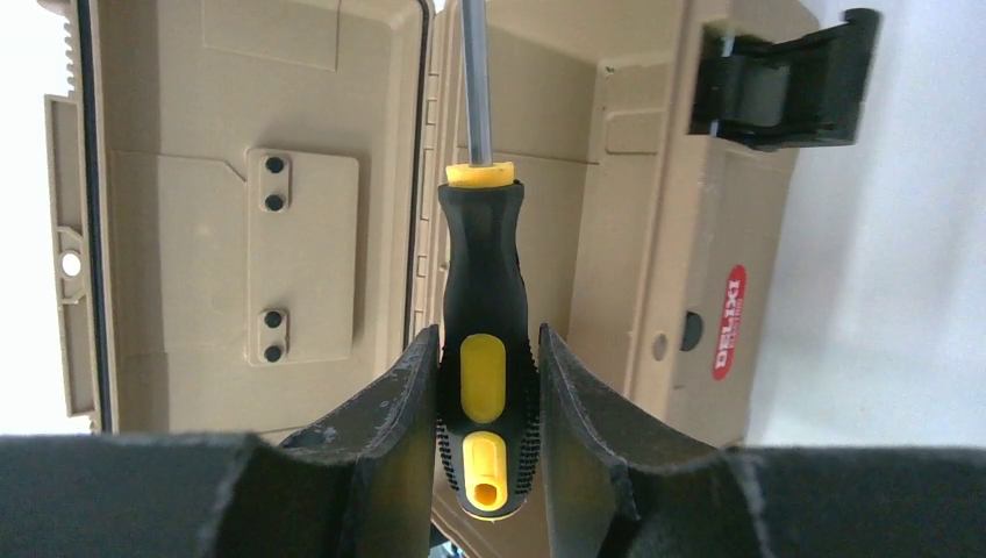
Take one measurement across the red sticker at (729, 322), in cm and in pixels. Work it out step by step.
True span ~ 7.7 cm
Edges: (720, 379), (740, 265)
Span in pixels = sqrt((740 - 720)**2 + (379 - 265)**2) = 116 px
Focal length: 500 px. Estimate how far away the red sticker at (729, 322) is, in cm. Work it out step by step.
Distance from the camera = focal length * true span / span in pixels = 500 * 7.7 / 116 = 33.2 cm
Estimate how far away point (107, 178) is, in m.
0.33
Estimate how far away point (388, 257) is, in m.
0.45
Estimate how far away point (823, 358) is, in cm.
34.3
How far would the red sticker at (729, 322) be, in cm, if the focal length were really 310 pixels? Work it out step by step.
Distance from the camera = focal length * true span / span in pixels = 310 * 7.7 / 116 = 20.6 cm
